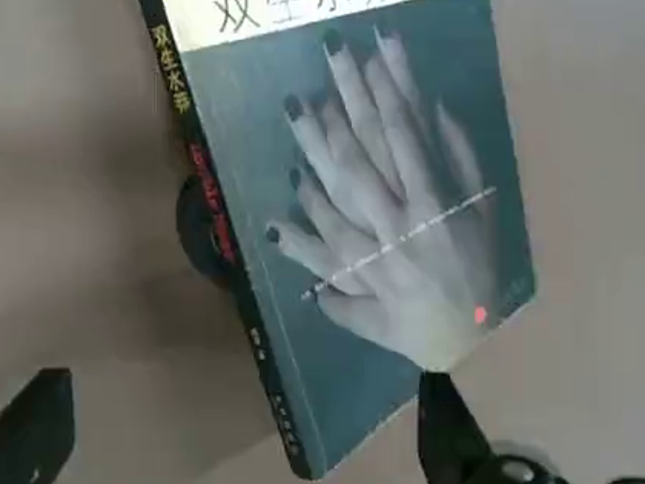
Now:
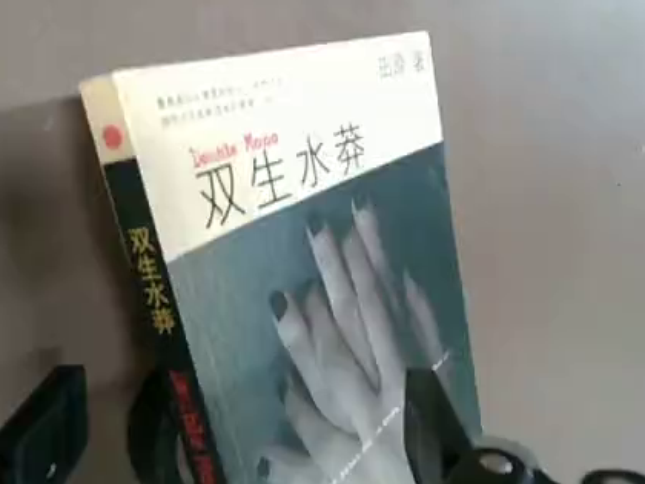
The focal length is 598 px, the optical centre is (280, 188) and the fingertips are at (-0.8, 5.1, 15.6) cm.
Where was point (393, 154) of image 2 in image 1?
out of view
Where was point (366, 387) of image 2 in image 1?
[388, 198]
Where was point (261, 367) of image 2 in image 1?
[274, 156]
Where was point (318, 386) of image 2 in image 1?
[334, 184]
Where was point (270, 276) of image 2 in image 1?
[284, 82]
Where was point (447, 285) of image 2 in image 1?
[491, 124]
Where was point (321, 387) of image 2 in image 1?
[337, 186]
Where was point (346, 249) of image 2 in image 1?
[368, 72]
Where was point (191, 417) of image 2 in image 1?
[206, 182]
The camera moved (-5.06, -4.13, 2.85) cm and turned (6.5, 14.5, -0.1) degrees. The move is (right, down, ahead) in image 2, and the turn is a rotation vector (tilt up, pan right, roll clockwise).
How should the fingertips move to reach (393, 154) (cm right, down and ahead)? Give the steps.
In image 1: out of view, so can't triangulate
Depth by eye: about 24.2 cm
Right of the camera = (x - centre x) * depth / focal length = (393 - 280) * 24.2 / 598 = 4.6 cm
Down from the camera = (y - centre y) * depth / focal length = (154 - 188) * 24.2 / 598 = -1.4 cm
Offset = (right, down, depth) - fingertips = (4.6, -1.4, 24.2) - (-0.8, 5.1, 15.6) = (5.4, -6.5, 8.6) cm
Between the fingers? no
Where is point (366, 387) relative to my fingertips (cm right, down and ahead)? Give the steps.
In image 1: (388, 198)
Lens distortion: small
With the camera's turn undone = (388, 198) rotated by (-6.5, -14.5, 0.1) degrees = (235, 266)
Parallax in x = 235 - 366 = -131 px
Pixels from centre = 235 - 280 = -45 px
Depth = (focal length * move right - pixels from centre * move ahead) / parallax = (598 * (-5.06) - (-45) * 2.85) / (-131) = (-3025.88 - (-128.25)) / (-131) = -2897.63 / (-131) = 22.1 cm
Right of the camera = (x - centre x) * depth / focal length = (366 - 280) * 22.1 / 598 = 3.2 cm
Down from the camera = (y - centre y) * depth / focal length = (387 - 188) * 22.1 / 598 = 7.4 cm
Offset = (right, down, depth) - fingertips = (3.2, 7.4, 22.1) - (-0.8, 5.1, 15.6) = (4.0, 2.3, 6.5) cm
Between the fingers? no
